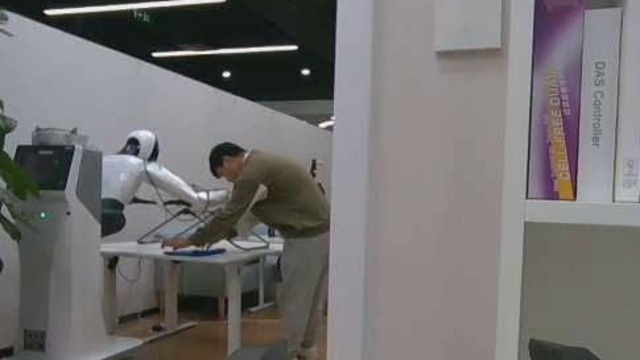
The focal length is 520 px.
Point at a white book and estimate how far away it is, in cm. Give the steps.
Pixel: (601, 28)
Edge pixels: (581, 104), (617, 105)
Size in the image = √((617 - 581)² + (105 - 104)²) = 36 px
Real size ≈ 3.0 cm
Distance = focal length × real size / size in the image = 520 × 3.0 / 36 = 43.3 cm
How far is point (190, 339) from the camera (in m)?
3.779
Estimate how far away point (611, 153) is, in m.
0.454
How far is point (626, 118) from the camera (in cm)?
44.5
